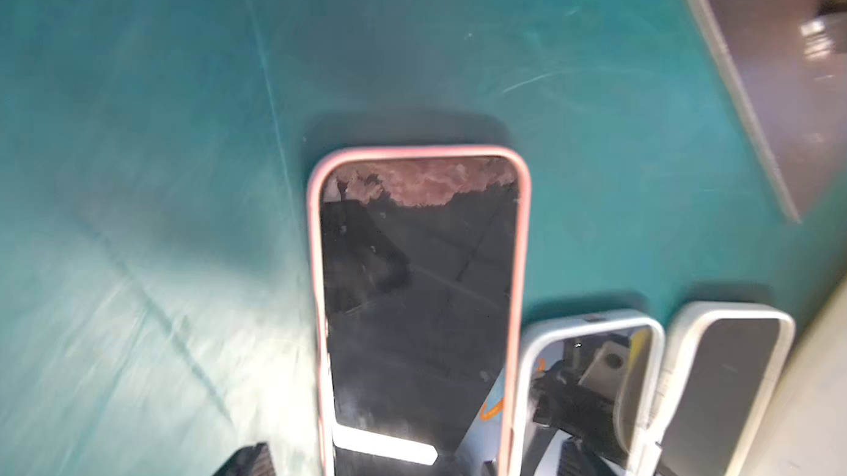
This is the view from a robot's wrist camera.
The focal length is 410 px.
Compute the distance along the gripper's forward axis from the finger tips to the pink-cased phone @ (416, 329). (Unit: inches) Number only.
2
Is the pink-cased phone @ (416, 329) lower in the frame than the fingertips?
no
